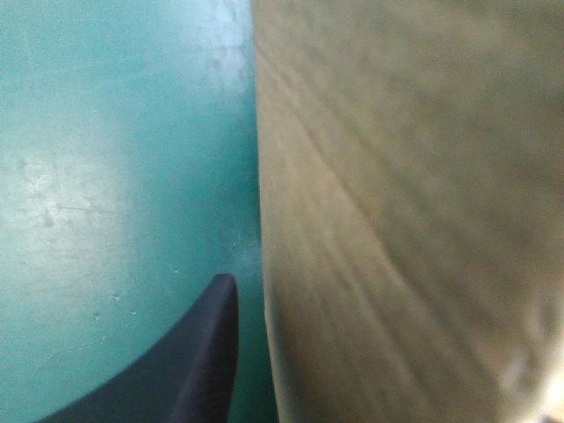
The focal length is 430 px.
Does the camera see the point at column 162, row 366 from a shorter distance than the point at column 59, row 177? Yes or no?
Yes.
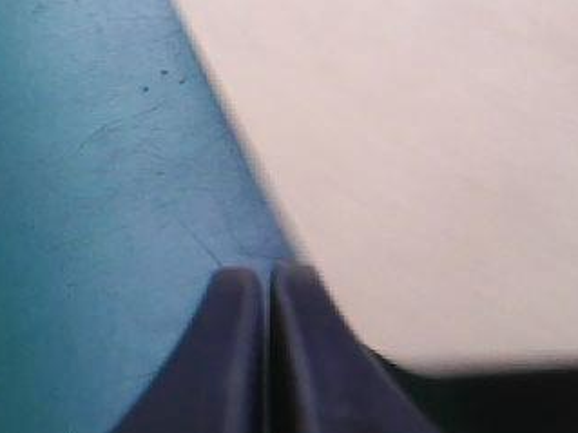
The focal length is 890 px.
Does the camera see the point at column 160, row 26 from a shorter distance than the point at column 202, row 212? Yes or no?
No.
